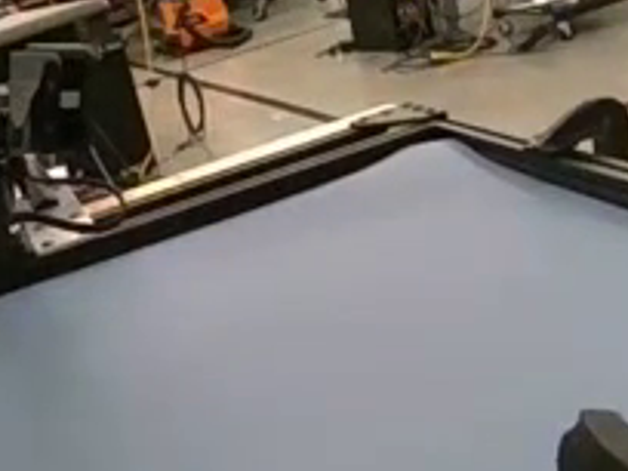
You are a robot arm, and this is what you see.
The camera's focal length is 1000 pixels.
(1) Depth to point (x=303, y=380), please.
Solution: 52.9 cm
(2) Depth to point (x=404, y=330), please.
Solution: 56.0 cm
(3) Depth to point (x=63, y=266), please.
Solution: 74.8 cm
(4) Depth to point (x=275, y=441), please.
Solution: 47.9 cm
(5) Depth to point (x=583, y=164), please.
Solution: 69.1 cm
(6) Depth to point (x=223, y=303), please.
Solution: 64.5 cm
